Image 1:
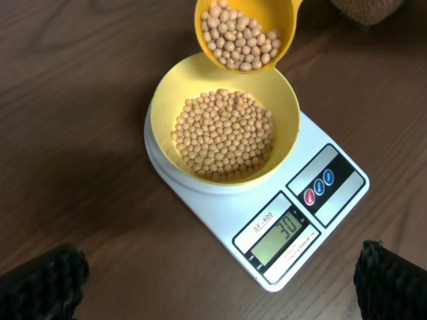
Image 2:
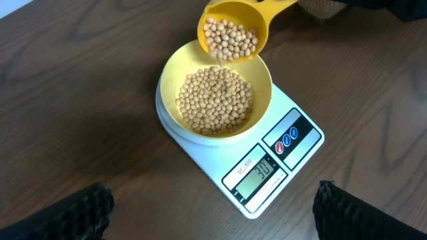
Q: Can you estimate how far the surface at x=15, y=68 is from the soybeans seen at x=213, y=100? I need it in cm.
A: about 29.7 cm
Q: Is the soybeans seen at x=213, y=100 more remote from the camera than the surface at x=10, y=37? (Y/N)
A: N
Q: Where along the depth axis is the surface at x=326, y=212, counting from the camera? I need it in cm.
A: about 9.0 cm
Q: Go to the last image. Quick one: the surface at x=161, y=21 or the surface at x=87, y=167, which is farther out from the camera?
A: the surface at x=161, y=21
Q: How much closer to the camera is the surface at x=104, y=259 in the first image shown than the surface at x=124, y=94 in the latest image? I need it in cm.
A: 4.1 cm
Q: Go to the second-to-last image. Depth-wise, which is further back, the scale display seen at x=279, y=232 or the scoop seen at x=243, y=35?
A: the scale display
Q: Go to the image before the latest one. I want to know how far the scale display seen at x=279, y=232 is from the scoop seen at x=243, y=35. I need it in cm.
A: about 17.1 cm
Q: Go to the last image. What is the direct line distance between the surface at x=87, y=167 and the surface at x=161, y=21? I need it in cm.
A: about 25.1 cm
